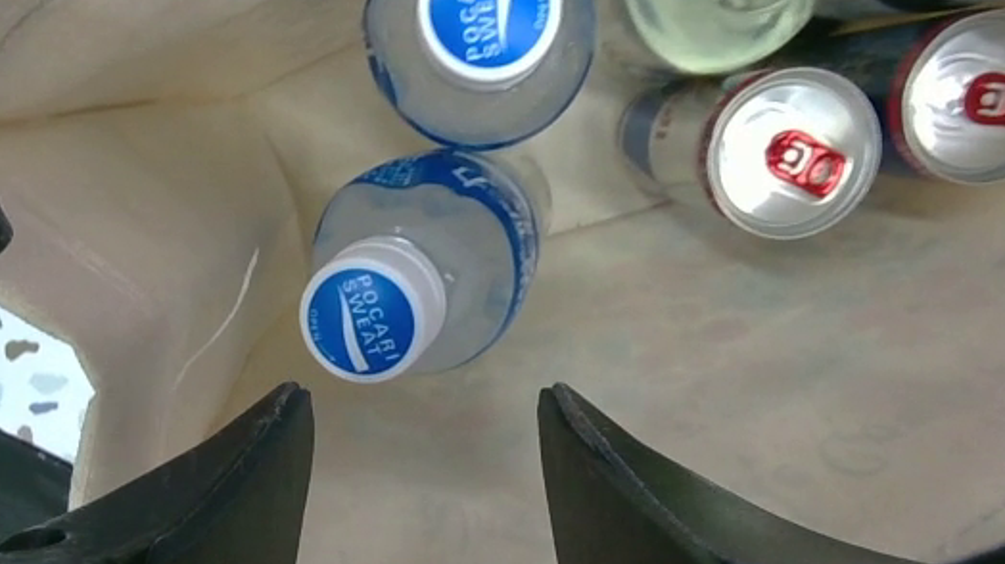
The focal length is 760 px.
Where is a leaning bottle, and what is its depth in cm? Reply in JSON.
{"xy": [411, 281], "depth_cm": 16.5}
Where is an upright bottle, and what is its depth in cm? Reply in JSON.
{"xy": [482, 22], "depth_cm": 15.2}
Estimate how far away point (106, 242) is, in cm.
15.8
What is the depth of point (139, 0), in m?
0.147
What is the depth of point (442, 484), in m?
0.237
